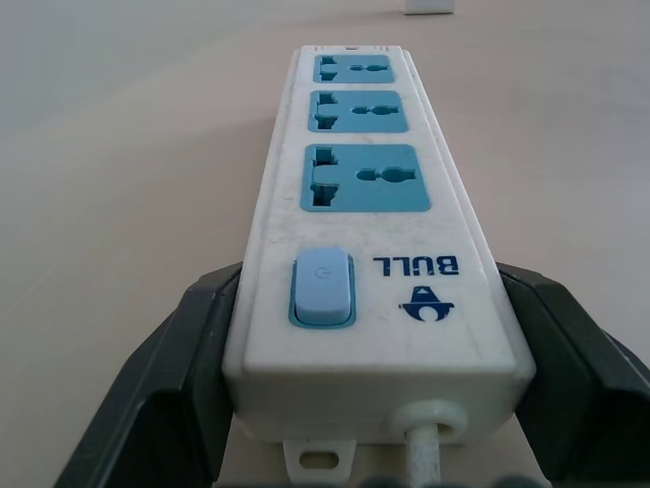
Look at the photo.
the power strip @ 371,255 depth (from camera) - 3 in
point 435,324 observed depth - 3 in
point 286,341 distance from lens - 3 in
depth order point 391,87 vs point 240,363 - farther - Point 391,87
